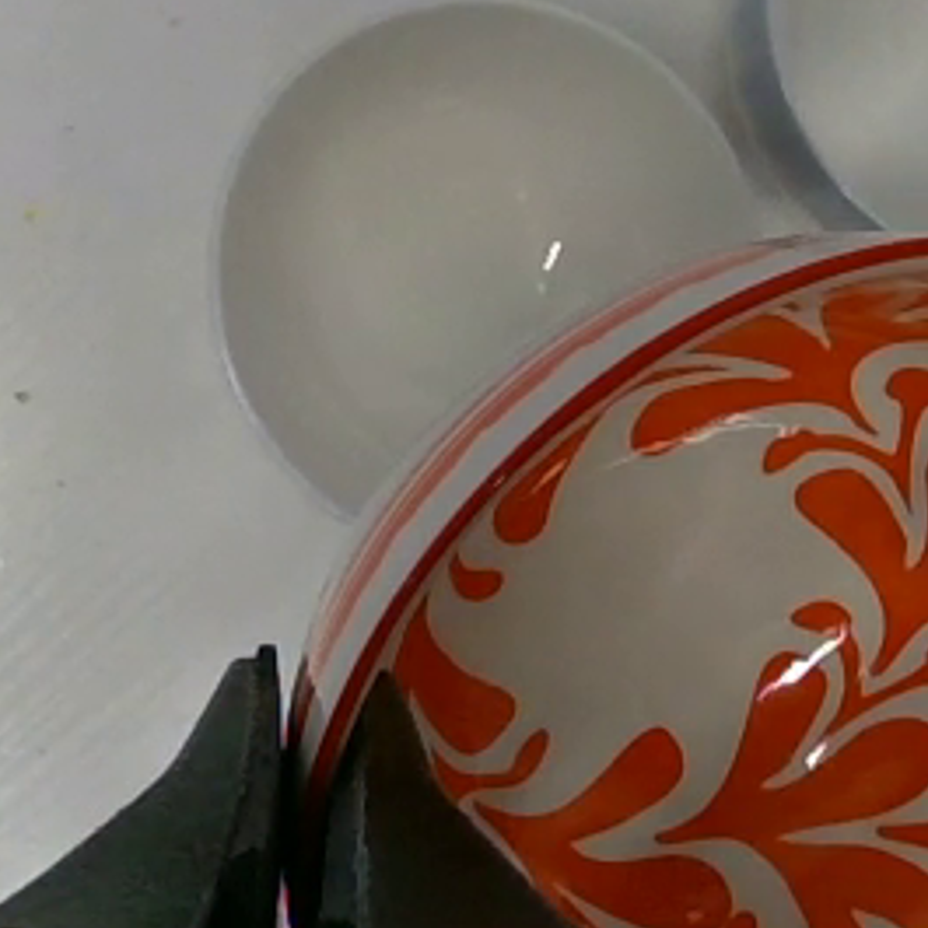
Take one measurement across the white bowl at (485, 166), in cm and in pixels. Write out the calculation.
Real size ≈ 10.9 cm
Opposite edges: (228, 358), (655, 64)
Size in pixels = sqrt((655 - 228)^2 + (358 - 64)^2) = 518 px
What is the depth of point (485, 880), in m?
0.087
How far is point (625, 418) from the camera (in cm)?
16.6
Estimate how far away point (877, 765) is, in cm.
18.7
